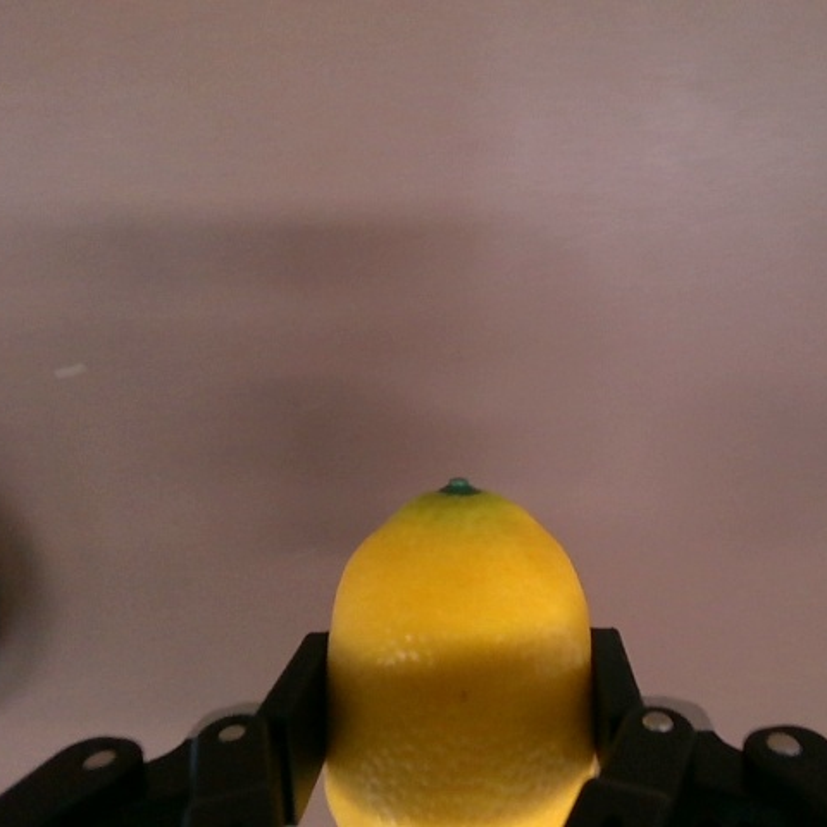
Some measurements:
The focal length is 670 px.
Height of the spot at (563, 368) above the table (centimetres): 0.0
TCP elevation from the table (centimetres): 17.7
